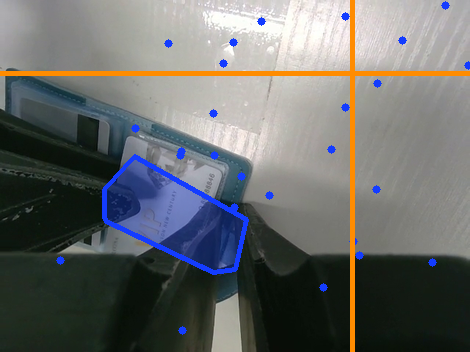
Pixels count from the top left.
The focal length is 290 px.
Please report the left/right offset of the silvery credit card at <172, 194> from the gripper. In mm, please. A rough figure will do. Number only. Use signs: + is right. -31
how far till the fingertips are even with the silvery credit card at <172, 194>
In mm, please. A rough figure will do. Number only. 12
